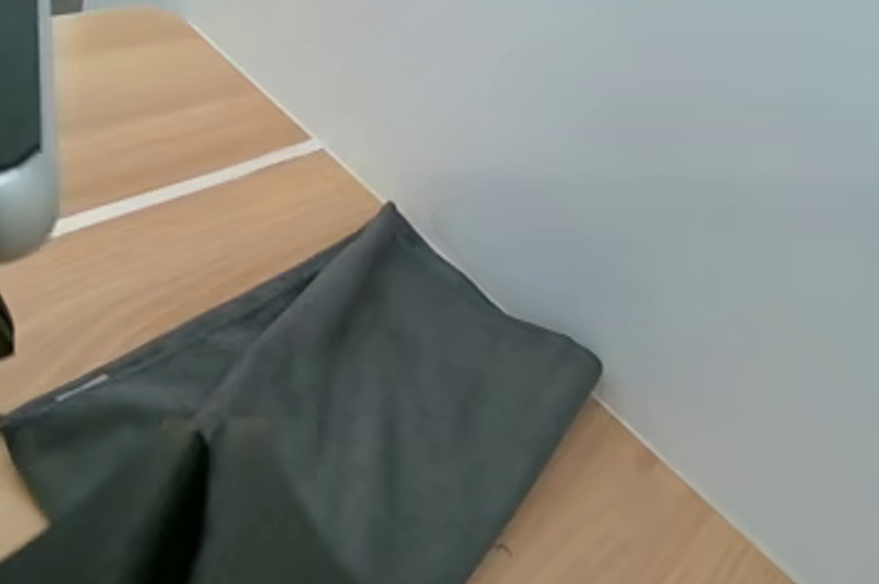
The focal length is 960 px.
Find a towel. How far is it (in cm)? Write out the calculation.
Pixel: (380, 377)
Edges: (175, 330), (487, 554)
Span in pixels = √((487 - 175)² + (554 - 330)²) = 384 px
Actual span ≈ 21.3 cm
Distance = focal length × actual span / span in pixels = 960 × 21.3 / 384 = 53.2 cm
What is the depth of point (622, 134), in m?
0.569
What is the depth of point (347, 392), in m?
0.559
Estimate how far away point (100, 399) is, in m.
0.500
